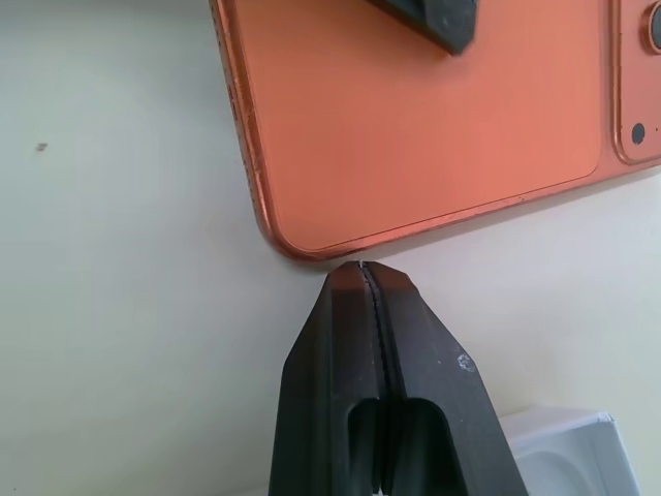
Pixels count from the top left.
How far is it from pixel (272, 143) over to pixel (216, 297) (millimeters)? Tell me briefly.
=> From pixel (272, 143) to pixel (216, 297) it is 38 millimeters.
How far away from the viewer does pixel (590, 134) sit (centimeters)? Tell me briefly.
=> The range from the camera to pixel (590, 134) is 12.7 centimeters.
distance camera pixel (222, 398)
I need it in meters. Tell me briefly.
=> Looking through the camera, pixel (222, 398) is about 0.091 meters away.
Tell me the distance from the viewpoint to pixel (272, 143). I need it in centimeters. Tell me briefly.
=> From where the picture was taken, pixel (272, 143) is about 9.1 centimeters away.
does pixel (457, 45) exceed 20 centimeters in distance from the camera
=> Nope.
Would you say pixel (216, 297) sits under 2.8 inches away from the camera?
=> Nope.
